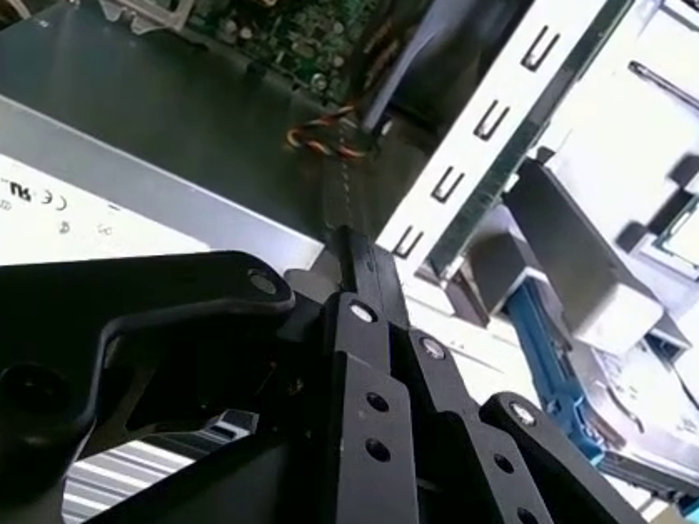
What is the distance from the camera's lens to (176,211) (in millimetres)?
214

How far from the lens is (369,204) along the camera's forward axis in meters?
0.261

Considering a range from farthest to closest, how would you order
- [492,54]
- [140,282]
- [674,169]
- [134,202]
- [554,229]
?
[674,169], [554,229], [134,202], [492,54], [140,282]

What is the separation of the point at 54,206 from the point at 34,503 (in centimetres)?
16.4

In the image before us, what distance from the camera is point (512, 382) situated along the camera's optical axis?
1.520ft

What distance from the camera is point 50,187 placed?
0.208 meters

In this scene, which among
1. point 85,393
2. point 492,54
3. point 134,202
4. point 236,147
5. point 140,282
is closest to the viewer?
point 85,393

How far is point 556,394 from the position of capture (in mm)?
305

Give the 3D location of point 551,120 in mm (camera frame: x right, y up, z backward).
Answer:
(85, 60, -284)

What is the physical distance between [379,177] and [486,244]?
14.5 centimetres

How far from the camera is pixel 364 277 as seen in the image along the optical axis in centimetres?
14.0

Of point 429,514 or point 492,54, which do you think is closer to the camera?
point 429,514

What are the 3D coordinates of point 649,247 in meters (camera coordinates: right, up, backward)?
(0.177, 0.008, -0.393)

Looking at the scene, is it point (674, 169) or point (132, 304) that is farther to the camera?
point (674, 169)

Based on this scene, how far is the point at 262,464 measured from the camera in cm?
8.0

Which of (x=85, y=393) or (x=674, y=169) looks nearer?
(x=85, y=393)

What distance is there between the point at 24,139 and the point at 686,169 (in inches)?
13.33

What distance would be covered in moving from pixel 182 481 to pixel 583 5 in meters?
0.156

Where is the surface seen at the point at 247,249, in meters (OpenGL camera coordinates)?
(-0.034, 0.004, -0.222)

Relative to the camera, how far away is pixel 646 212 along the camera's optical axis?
0.391 meters

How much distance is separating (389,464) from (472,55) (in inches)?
5.71

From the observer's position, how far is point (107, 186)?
0.684 feet

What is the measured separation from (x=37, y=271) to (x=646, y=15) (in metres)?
0.262
